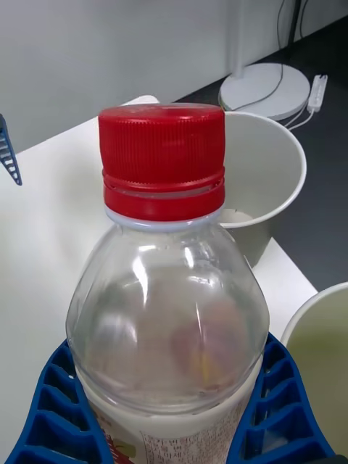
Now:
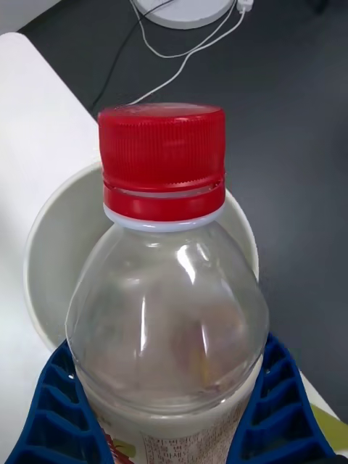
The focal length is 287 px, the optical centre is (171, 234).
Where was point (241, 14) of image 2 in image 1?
[310, 113]
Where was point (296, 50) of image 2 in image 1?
out of view
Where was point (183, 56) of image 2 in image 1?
hidden
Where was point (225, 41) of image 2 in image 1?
[296, 131]
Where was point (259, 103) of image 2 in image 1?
[325, 177]
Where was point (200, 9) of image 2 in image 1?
[275, 109]
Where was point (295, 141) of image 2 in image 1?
out of view
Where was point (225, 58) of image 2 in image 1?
hidden
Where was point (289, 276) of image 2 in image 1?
out of view
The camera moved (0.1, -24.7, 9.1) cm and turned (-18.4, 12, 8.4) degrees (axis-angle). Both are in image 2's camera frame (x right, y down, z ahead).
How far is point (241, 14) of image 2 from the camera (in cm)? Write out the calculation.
Same point in image 1: (310, 113)
Lens distortion: too large to triangulate
Depth by eye: about 146.4 cm
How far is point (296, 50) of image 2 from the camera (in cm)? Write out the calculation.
Same point in image 1: out of view, so can't triangulate
Depth by eye: about 141.4 cm
